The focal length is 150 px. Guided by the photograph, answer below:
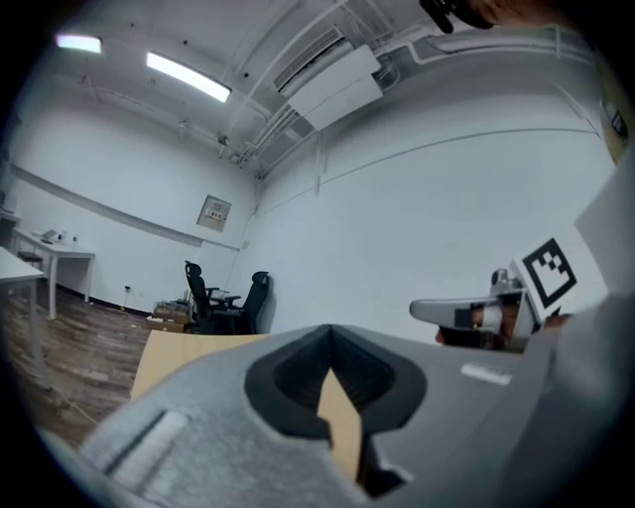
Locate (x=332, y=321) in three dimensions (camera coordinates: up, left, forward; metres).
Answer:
(-0.491, -0.076, 0.968)

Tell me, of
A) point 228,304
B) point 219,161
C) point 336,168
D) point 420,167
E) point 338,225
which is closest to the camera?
point 420,167

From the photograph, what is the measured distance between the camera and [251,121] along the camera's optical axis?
1606mm

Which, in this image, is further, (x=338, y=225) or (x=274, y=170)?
(x=274, y=170)

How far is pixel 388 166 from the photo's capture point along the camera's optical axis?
0.982 meters

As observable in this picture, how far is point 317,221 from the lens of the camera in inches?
52.55

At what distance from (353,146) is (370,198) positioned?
2.362ft

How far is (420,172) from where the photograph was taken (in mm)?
808

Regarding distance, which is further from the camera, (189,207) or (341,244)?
(189,207)

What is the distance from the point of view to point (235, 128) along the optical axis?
1.684 m

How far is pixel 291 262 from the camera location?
4.730 ft

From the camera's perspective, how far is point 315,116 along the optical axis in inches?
49.64

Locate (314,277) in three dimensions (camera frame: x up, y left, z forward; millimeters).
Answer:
(-217, 62, 1196)

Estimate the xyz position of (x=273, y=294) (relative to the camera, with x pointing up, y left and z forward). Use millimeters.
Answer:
(-462, 511, 1506)

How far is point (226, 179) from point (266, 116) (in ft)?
4.068

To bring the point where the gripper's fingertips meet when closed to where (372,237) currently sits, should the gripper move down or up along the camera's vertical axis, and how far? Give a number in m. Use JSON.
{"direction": "up", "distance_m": 0.138}

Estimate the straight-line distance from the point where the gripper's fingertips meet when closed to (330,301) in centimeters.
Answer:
97.0

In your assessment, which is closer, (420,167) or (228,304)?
(420,167)

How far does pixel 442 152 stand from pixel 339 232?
0.928 metres

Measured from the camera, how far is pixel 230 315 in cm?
109.1

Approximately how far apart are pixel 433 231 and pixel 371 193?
0.513 meters

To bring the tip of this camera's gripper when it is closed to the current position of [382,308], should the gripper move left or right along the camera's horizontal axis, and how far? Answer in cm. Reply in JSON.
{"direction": "right", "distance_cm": 33.5}

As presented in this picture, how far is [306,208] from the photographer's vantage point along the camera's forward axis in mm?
1513

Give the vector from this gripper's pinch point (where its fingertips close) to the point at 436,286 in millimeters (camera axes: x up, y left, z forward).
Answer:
(-123, -554, 512)

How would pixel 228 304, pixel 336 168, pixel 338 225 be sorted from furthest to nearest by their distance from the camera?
pixel 228 304 > pixel 336 168 > pixel 338 225

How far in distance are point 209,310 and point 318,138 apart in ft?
8.007

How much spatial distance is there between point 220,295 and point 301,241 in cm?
177.6
